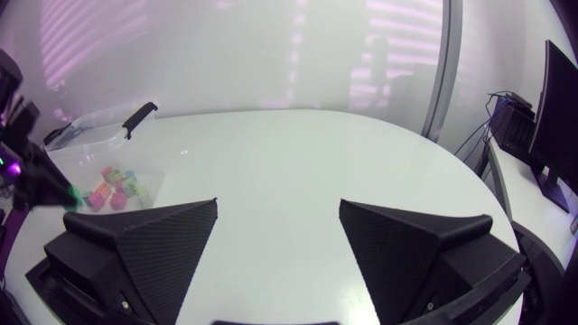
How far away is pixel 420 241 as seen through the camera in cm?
4.5

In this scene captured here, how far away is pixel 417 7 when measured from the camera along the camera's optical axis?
1.717 feet

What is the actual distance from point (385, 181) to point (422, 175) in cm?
11.7

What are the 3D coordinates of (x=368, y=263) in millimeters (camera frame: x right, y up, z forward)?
(37, -47, 71)

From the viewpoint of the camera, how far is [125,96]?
0.667 m

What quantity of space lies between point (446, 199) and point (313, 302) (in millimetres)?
358

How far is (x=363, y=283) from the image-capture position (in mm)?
227

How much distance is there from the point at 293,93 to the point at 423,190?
537mm

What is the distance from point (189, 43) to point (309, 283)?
75.5cm

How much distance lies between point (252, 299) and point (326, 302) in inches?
3.79

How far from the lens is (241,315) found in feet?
0.640

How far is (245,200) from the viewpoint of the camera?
371mm

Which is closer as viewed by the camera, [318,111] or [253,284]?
[253,284]

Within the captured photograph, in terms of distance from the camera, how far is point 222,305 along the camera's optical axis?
0.673 ft

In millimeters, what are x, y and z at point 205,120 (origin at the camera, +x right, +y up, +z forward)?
(-264, 111, 682)

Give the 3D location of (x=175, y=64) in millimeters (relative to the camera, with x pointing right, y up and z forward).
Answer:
(-384, 320, 632)

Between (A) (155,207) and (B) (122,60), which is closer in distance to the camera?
(A) (155,207)

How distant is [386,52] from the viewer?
641 mm

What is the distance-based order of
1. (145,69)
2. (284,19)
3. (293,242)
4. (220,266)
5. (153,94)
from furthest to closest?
(153,94) > (145,69) > (284,19) > (293,242) > (220,266)

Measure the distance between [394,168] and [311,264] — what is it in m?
0.317

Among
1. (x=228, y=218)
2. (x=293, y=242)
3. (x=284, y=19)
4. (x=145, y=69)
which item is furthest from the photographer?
(x=145, y=69)

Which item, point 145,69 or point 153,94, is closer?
point 145,69

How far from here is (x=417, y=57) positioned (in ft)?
2.111
